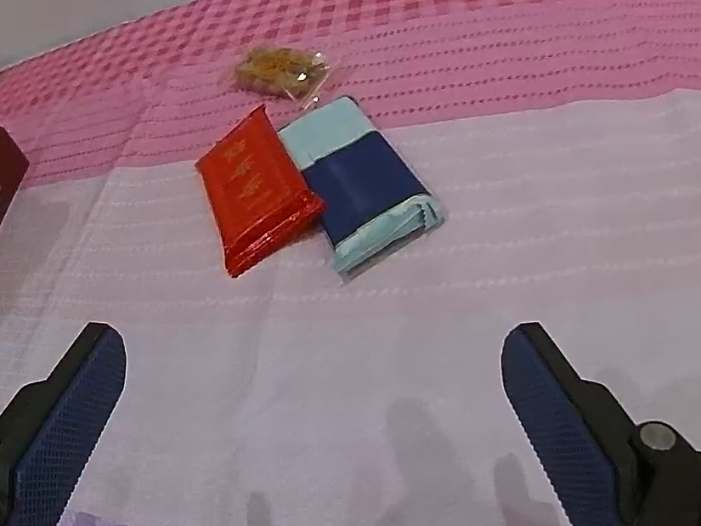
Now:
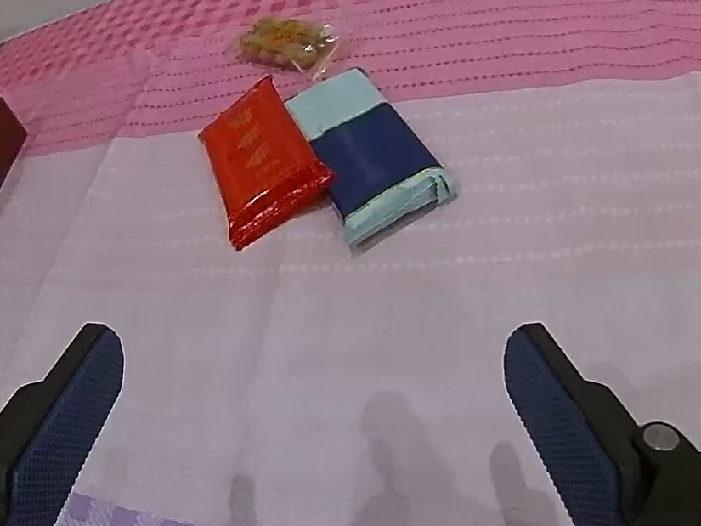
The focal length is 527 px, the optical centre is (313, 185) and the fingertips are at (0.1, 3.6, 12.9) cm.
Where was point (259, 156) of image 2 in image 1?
[252, 186]
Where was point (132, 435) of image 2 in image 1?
[131, 457]
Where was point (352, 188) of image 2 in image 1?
[341, 216]
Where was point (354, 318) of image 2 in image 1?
[343, 344]
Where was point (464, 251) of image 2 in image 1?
[449, 276]
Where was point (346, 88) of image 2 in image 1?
[336, 117]
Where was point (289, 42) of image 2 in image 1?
[281, 72]
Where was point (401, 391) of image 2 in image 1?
[385, 414]
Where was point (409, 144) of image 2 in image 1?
[397, 172]
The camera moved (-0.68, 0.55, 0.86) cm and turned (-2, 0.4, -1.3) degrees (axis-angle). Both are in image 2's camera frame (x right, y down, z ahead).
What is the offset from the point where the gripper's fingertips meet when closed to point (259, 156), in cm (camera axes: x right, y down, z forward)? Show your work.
Same point in image 1: (252, 186)
Lens distortion: too large to triangulate
Depth by eye ≈ 28.2 cm
Right of the camera = (x - centre x) × depth / focal length = (259 - 313) × 28.2 / 527 = -2.9 cm
Down from the camera = (y - centre y) × depth / focal length = (156 - 185) × 28.2 / 527 = -1.6 cm
Offset = (right, down, depth) - fingertips = (-2.9, -1.6, 28.2) - (0.1, 3.6, 12.9) = (-3.0, -5.2, 15.3) cm
Is that point where the fingertips would close? no
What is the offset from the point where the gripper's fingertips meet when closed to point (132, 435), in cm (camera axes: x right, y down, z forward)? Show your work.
Same point in image 1: (131, 457)
Lens distortion: too large to triangulate
Depth by eye ≈ 20.5 cm
Right of the camera ≈ -8.0 cm
Down from the camera ≈ 11.1 cm
Offset = (right, down, depth) - fingertips = (-8.0, 11.1, 20.5) - (0.1, 3.6, 12.9) = (-8.1, 7.5, 7.6) cm
Is that point where the fingertips would close? no
